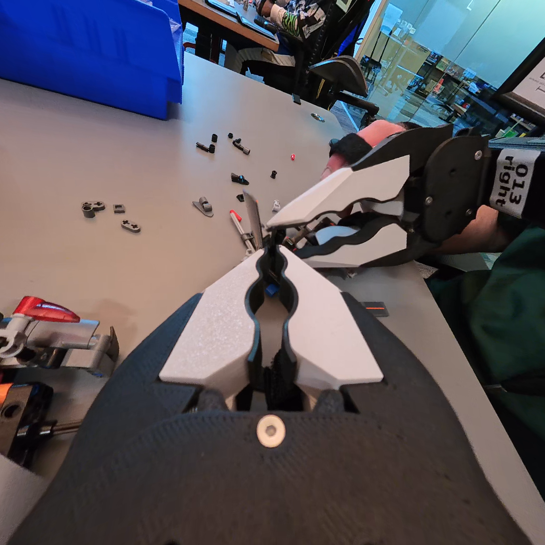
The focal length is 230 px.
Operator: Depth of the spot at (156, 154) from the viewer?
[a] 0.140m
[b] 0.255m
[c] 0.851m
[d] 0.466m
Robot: b
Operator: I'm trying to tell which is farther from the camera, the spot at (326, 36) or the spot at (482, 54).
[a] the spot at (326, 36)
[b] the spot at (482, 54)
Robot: b
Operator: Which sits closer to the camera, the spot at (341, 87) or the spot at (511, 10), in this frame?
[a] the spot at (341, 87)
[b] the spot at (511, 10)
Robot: a
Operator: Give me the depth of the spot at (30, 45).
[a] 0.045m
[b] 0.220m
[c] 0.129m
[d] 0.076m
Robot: b
